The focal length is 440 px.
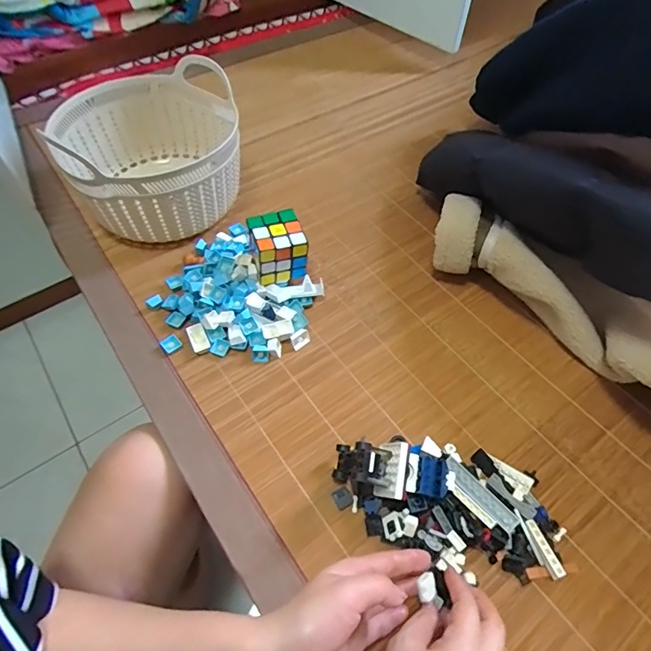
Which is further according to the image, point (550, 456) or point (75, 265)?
point (75, 265)

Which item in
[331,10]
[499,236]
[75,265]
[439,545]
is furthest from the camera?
[331,10]

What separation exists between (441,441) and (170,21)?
2.623 feet

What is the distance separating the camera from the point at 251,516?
1.324ft

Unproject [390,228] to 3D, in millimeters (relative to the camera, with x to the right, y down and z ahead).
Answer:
(93, -138, 626)

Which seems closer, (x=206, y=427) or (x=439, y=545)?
(x=439, y=545)

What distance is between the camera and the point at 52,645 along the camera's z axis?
0.288m

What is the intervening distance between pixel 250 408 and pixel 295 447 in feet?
0.208

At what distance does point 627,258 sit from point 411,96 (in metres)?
0.547

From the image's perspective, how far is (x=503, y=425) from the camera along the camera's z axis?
1.520ft

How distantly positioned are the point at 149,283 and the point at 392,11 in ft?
2.994

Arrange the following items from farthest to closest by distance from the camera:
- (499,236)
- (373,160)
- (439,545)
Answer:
(373,160) → (499,236) → (439,545)

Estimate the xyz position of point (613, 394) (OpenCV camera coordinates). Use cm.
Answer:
(31.8, 7.7, 48.6)

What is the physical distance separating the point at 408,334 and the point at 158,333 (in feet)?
0.969

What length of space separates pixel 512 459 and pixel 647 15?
0.485 metres

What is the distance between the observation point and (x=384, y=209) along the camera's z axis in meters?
0.654

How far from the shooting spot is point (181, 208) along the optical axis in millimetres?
531

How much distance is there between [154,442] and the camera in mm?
436

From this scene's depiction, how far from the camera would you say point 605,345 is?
47.9 cm

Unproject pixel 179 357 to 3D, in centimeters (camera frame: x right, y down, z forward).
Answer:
(-16.2, 3.6, 49.1)

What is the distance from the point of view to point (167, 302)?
51.8 cm

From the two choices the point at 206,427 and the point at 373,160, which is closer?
the point at 206,427

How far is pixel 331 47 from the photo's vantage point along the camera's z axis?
892 mm
